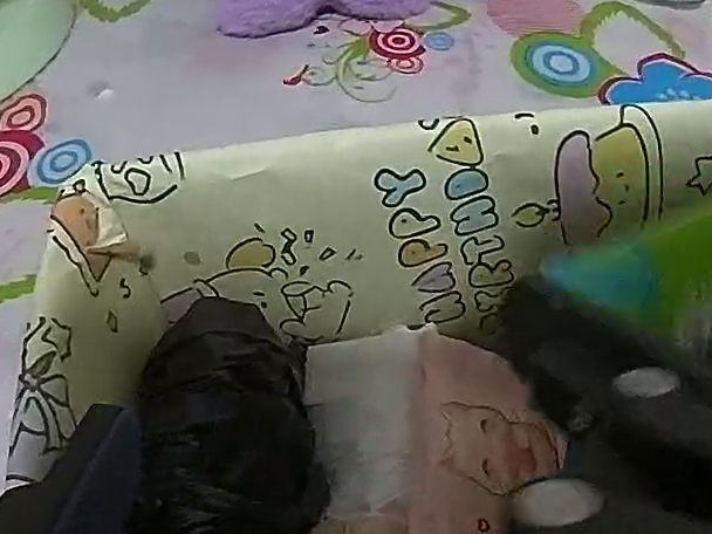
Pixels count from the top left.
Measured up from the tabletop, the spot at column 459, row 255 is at 63 mm.
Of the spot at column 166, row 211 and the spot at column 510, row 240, the spot at column 510, row 240 is lower.
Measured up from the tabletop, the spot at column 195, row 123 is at 0 mm.
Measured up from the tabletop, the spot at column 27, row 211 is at 0 mm.
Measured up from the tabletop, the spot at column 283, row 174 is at 94 mm.
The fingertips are 82 mm off the tabletop.
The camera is 202 mm above the tabletop.
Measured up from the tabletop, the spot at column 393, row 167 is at 92 mm.
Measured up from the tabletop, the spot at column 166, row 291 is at 62 mm.
